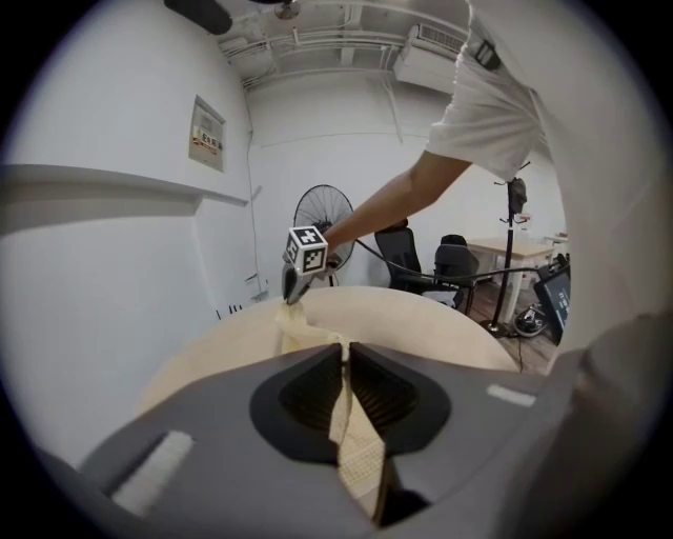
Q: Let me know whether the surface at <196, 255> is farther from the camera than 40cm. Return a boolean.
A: true
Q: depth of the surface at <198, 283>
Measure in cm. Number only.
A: 91
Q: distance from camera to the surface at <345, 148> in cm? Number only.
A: 149
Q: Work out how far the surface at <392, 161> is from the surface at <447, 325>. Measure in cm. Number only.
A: 183
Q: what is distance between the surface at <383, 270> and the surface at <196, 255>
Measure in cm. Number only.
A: 184
